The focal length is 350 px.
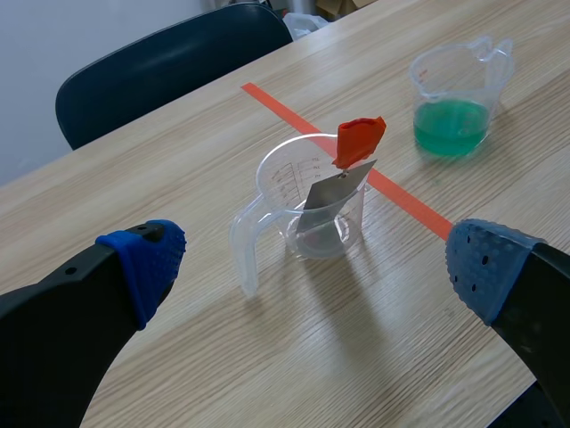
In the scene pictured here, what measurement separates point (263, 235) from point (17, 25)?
84.1 cm

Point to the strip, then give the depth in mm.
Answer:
(313, 201), 255 mm

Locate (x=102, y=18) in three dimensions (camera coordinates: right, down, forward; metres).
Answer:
(-0.563, -0.618, 1.053)

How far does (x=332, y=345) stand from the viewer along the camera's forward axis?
278 mm

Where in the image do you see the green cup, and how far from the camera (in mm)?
[454, 94], 325 mm

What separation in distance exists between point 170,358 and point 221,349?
0.045 meters

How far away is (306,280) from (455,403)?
0.146 m

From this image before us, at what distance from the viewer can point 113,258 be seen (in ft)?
0.279

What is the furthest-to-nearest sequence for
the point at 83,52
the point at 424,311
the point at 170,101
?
1. the point at 83,52
2. the point at 170,101
3. the point at 424,311

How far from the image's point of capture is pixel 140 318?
96mm

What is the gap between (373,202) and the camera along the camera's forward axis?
14.25 inches

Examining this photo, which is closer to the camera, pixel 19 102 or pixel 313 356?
pixel 313 356

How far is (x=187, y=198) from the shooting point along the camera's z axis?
0.423 meters

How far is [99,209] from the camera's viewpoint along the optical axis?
44.2 cm

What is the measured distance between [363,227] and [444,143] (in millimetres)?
129

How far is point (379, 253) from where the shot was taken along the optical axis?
323 millimetres

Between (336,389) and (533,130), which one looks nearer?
(336,389)

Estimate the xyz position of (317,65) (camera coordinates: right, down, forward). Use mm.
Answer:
(48, -253, 568)

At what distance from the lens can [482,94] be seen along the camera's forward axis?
32.5 cm
